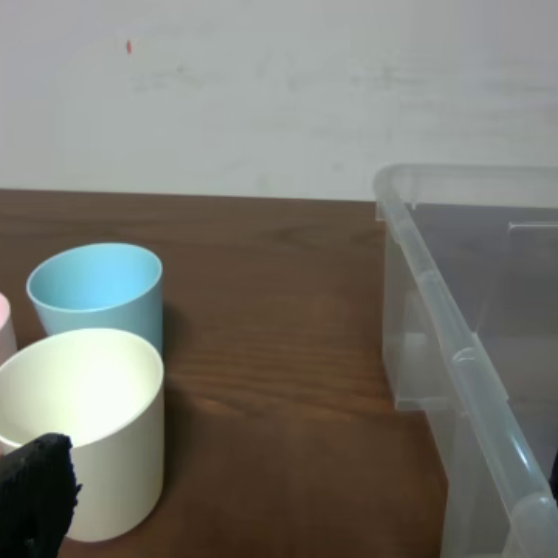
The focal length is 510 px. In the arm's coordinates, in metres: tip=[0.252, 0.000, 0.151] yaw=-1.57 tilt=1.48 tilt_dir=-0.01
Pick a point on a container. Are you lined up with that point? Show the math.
Container: pixel (540, 254)
Where the gripper would land if it went straight down: below the picture
Gap right in the picture ≈ 0.172 m
Gap up in the picture ≈ 0.249 m
Picture right, in the arm's axes = (cos(yaw), sin(yaw)) = (cos(-1.57), sin(-1.57)) = (0.001, -1.000)
Picture up, in the arm's axes = (-sin(yaw), cos(yaw)) = (1.000, 0.001)
Move = gap right × picture right + gap up × picture up = 0.172 × (0.001, -1.000) + 0.249 × (1.000, 0.001) = (0.249, -0.172) m
New position = tip + move = (0.252, 0.000) + (0.249, -0.172) = (0.501, -0.172) m
Distance to move = √(0.249² + (-0.172)²) = 0.303 m
Lined up (within 0.02 m)? 0.303 ≥ 0.02, so no
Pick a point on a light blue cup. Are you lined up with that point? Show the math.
Light blue cup: pixel (95, 285)
Where the gripper would land if it went straight down: below the picture
Gap right in the picture ≈ -0.135 m
Gap up in the picture ≈ 0.222 m
Picture right, in the arm's axes = (cos(yaw), sin(yaw)) = (cos(-1.57), sin(-1.57)) = (0.001, -1.000)
Picture up, in the arm's axes = (-sin(yaw), cos(yaw)) = (1.000, 0.001)
Move = gap right × picture right + gap up × picture up = -0.135 × (0.001, -1.000) + 0.222 × (1.000, 0.001) = (0.222, 0.135) m
New position = tip + move = (0.252, 0.000) + (0.222, 0.135) = (0.474, 0.135) m
Distance to move = √(0.222² + 0.135²) = 0.260 m
Lined up (within 0.02 m)? 0.260 ≥ 0.02, so no
